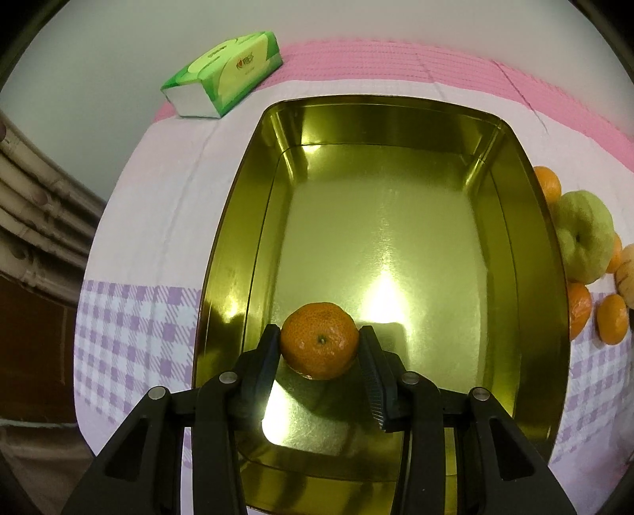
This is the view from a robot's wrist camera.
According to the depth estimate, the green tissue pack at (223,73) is 186 mm from the camera.
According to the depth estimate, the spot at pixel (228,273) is 119 mm from the camera.
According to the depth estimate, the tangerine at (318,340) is 103 mm from the camera.
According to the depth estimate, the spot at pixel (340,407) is 120 mm from the camera.
